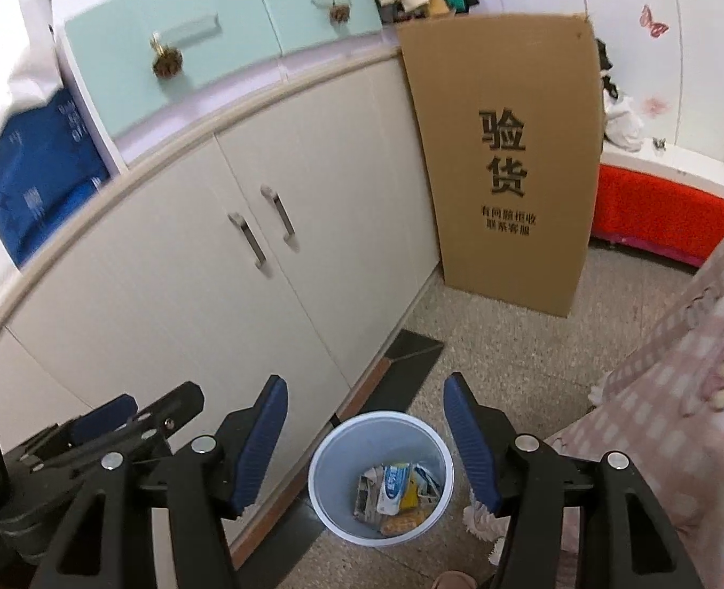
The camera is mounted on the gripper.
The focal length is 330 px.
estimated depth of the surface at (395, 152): 0.73 meters
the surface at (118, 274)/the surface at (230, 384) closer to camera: the surface at (118, 274)
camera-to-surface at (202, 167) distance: 0.39 meters
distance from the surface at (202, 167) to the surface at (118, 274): 0.18 meters
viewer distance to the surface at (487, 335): 0.92 meters
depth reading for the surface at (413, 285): 0.97 meters
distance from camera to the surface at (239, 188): 0.45 meters
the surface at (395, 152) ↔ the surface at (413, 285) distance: 0.40 meters
